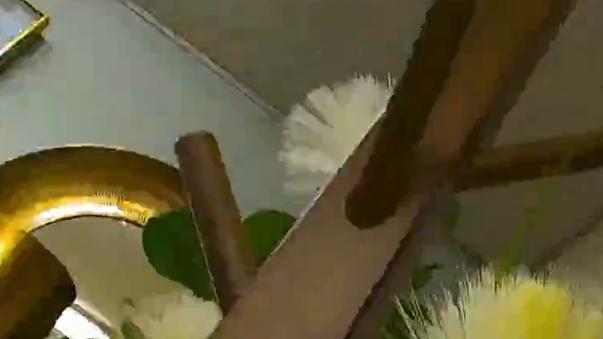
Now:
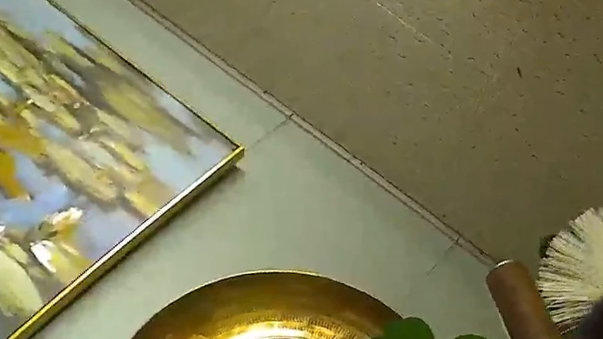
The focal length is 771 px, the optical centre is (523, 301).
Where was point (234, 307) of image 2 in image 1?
[37, 183]
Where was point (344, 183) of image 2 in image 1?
[155, 54]
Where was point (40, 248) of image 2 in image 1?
out of view
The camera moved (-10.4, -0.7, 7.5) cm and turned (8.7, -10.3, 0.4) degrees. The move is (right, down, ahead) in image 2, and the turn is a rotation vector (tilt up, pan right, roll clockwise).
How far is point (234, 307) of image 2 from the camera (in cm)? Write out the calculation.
In image 1: (37, 183)
Lens distortion: too large to triangulate
Depth by eye ~ 163.5 cm
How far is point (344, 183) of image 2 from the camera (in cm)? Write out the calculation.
In image 1: (155, 54)
Lens distortion: too large to triangulate
Depth by eye ~ 195.8 cm
